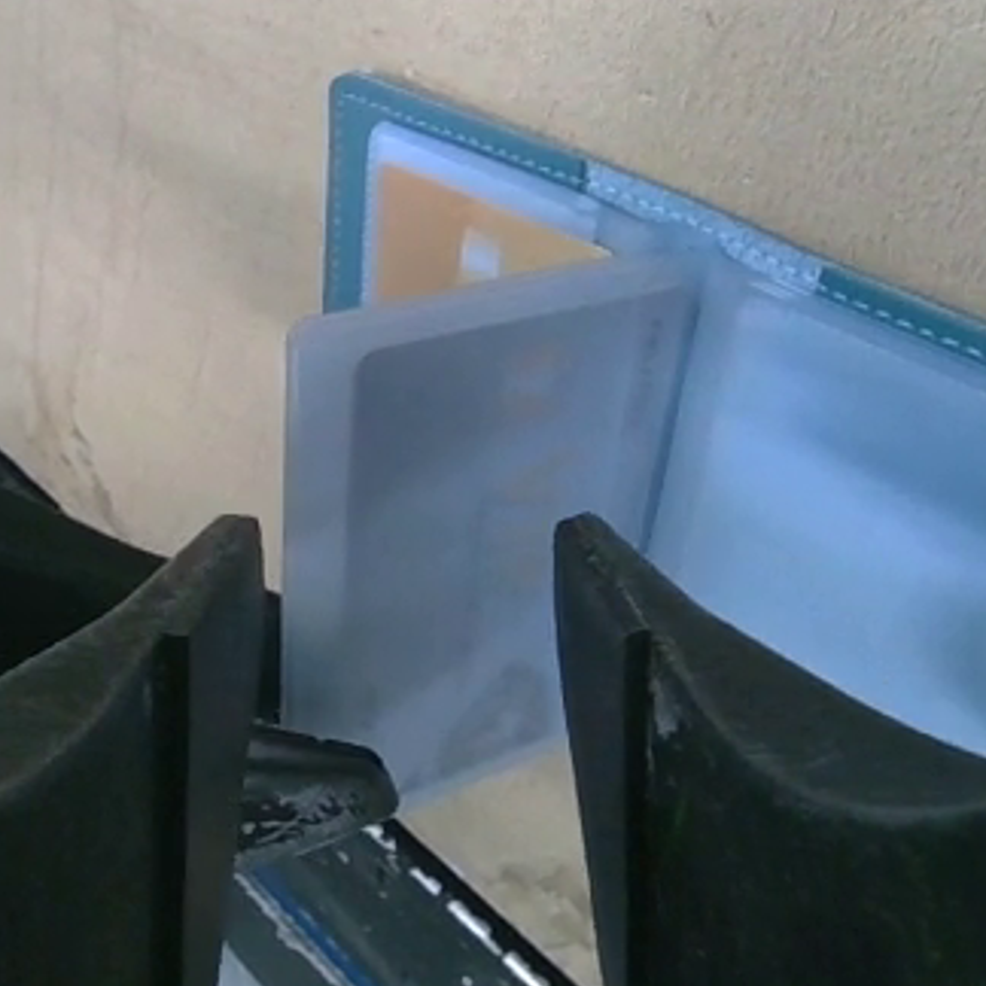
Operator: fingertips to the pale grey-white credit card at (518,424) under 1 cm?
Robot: nope
